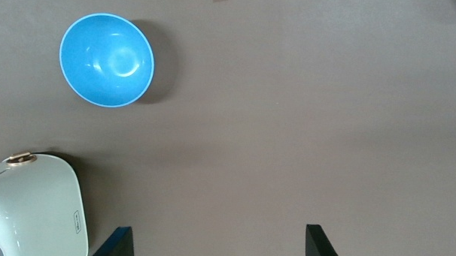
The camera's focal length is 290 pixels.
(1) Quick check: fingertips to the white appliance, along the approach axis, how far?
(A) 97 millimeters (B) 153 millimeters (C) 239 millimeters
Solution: (C) 239 millimeters
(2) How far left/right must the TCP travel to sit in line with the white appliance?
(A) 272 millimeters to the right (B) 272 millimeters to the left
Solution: (B) 272 millimeters to the left
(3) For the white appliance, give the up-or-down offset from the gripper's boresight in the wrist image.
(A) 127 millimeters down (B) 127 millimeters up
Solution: (A) 127 millimeters down
